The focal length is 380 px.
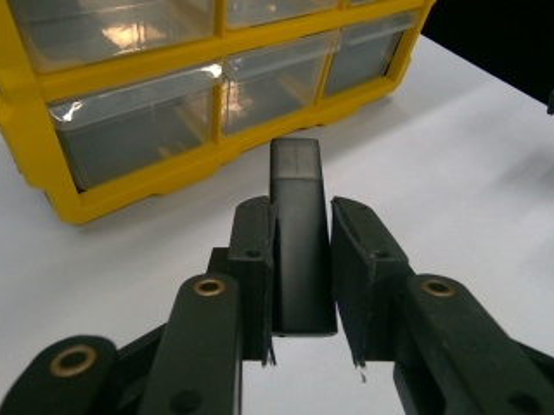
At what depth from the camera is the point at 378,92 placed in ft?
1.418

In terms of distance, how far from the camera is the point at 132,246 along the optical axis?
0.276m

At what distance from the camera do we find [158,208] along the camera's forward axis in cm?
30.2

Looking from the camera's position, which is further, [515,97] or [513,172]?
[515,97]

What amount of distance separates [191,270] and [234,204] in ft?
0.234

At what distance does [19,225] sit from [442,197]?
0.363 m

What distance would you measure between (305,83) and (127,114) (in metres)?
0.173

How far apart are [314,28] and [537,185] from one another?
0.286 m

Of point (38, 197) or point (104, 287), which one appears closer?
point (104, 287)

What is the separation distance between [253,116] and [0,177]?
0.216 m

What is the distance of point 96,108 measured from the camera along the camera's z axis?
21.9 centimetres

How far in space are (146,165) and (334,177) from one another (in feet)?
0.563

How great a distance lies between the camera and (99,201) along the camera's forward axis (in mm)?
268

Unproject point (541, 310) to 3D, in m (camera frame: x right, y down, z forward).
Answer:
(0.206, 0.081, 0.300)

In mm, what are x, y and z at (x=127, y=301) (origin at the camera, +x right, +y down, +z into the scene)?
(-101, 63, 248)

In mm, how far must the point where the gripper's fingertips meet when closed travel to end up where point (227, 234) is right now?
189

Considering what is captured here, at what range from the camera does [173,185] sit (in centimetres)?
30.7

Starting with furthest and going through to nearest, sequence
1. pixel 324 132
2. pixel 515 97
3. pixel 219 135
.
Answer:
pixel 515 97
pixel 324 132
pixel 219 135

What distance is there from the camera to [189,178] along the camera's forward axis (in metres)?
0.315

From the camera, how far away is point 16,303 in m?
0.235

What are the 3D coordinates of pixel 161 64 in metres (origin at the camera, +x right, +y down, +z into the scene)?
(-0.072, -0.090, 0.232)

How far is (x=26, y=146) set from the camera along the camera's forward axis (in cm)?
20.3

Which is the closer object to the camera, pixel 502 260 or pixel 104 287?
pixel 104 287

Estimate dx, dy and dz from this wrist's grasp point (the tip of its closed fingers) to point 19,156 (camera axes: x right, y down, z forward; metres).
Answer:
(-0.150, -0.036, 0.090)

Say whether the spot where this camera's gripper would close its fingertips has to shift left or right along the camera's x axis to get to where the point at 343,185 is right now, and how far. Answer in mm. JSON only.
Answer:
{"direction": "right", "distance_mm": 57}

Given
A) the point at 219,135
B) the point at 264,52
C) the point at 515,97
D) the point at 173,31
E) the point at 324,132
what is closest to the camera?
the point at 173,31

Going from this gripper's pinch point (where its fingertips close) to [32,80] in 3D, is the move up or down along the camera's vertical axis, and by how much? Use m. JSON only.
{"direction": "up", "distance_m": 0.072}
